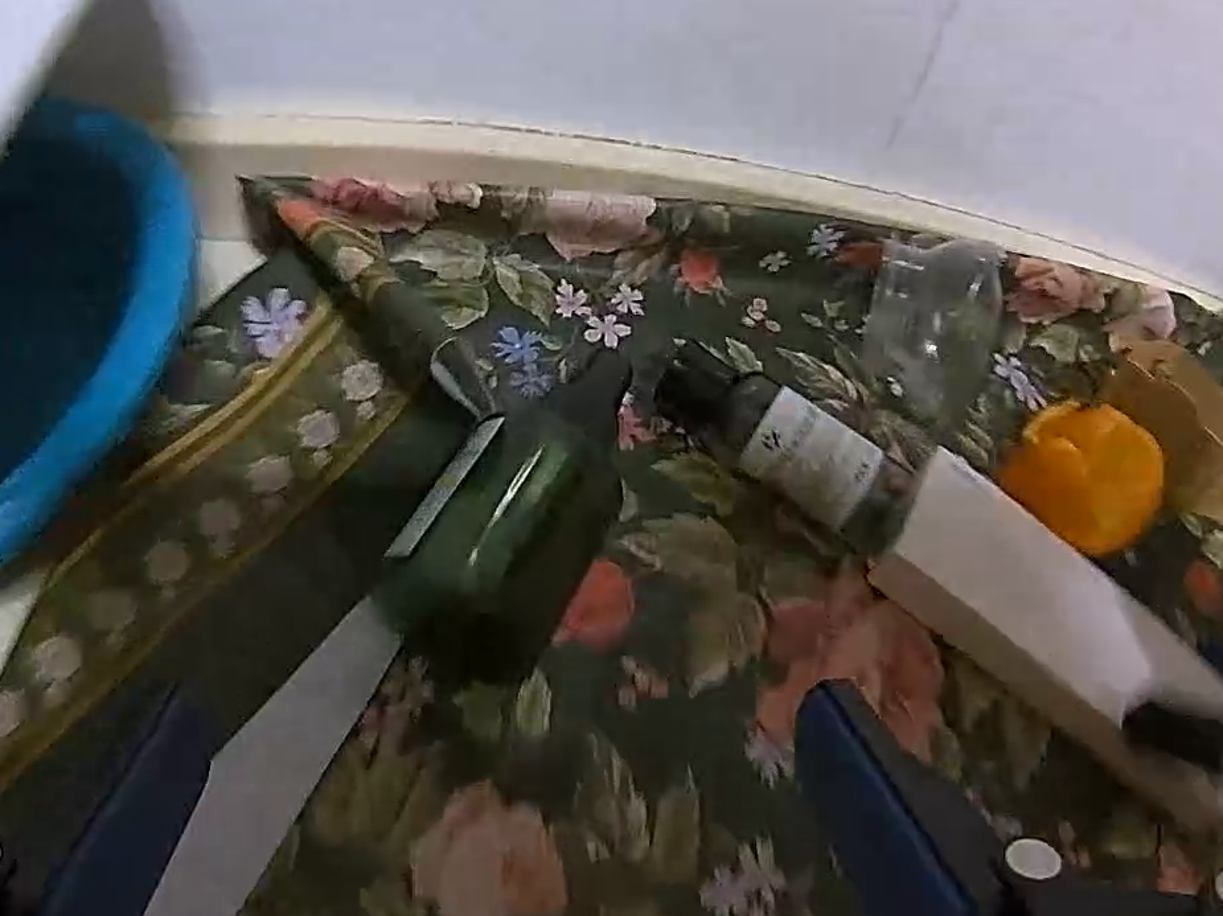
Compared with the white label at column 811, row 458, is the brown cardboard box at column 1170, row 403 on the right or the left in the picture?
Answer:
Right.
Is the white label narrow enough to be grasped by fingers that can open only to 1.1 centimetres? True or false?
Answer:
False.
